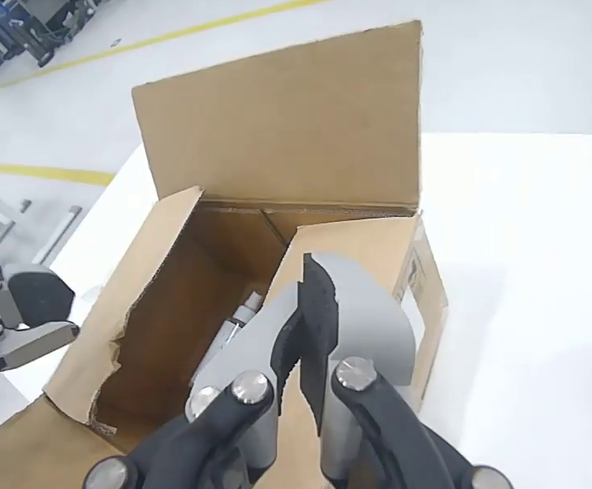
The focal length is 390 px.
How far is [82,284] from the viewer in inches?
29.14

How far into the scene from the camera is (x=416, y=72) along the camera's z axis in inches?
10.05

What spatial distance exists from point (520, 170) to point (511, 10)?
1542mm

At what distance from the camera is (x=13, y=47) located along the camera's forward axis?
512.6 centimetres

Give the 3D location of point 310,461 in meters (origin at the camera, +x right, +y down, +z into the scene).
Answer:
(0.007, 0.129, 0.219)

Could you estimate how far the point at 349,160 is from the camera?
0.989 ft

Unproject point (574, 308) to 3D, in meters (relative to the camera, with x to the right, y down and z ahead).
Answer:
(0.255, 0.058, 0.340)

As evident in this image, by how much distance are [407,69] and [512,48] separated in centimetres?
153.3

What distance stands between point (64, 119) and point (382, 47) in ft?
12.304

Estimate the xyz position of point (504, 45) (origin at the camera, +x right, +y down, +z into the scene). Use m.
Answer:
(0.779, -0.751, 1.482)

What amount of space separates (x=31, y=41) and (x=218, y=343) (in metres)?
5.651

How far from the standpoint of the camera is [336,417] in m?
0.082

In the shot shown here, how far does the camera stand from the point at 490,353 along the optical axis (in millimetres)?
353

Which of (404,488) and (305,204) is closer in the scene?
(404,488)

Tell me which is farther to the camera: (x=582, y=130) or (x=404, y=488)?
(x=582, y=130)

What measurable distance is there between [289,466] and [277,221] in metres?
0.219

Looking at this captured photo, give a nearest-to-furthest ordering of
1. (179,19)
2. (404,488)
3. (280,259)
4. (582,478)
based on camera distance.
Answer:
(404,488), (582,478), (280,259), (179,19)

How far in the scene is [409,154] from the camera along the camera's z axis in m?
0.273

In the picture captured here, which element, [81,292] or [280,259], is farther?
[81,292]

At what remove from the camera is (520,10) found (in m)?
1.551

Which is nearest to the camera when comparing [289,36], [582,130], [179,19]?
[582,130]

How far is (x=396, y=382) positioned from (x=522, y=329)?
32.5 centimetres

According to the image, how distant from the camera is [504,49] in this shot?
4.833ft
